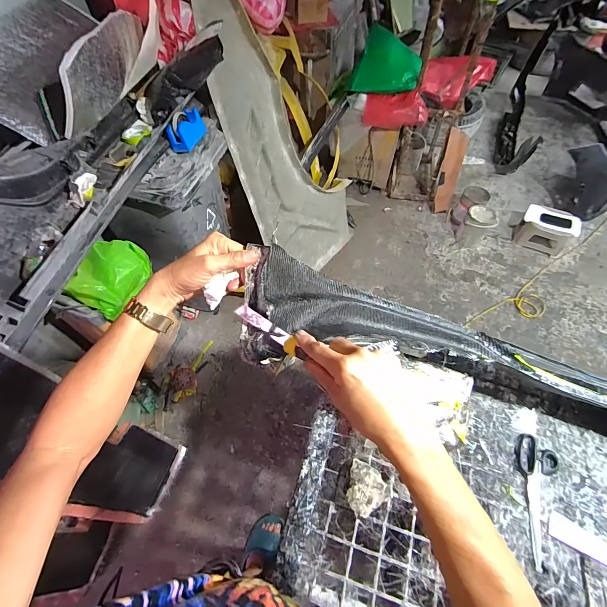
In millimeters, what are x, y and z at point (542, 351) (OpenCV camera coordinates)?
(1228, 246, 1678)

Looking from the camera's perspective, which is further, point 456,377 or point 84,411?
point 456,377

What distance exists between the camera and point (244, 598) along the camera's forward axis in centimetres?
41.4

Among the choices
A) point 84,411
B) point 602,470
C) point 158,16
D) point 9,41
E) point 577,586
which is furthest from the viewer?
point 158,16

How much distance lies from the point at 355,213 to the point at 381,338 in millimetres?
1855

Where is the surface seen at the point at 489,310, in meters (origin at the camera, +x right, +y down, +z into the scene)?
(1.061, 0.039, 1.862)

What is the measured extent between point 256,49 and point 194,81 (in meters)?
0.329

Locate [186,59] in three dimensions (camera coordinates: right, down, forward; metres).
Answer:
(-0.375, -0.783, 1.050)

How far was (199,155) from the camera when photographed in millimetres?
1204

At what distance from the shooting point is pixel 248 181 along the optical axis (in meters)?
1.459

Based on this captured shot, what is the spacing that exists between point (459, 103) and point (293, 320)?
6.635 feet

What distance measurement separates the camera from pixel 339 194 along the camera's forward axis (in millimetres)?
1926

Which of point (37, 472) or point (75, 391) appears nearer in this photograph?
point (37, 472)

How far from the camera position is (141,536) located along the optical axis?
1315 mm

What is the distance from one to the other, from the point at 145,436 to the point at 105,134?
1072 mm

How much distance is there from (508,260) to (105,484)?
2369 mm

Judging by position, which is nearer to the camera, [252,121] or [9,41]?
[9,41]

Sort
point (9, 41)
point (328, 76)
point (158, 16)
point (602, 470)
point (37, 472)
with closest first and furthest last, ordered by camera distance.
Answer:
1. point (37, 472)
2. point (602, 470)
3. point (9, 41)
4. point (158, 16)
5. point (328, 76)

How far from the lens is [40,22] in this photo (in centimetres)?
100.6

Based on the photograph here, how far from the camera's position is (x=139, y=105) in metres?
1.198

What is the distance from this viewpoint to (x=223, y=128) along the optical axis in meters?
1.322

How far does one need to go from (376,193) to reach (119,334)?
2.283 m

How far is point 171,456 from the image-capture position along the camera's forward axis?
1.372 m
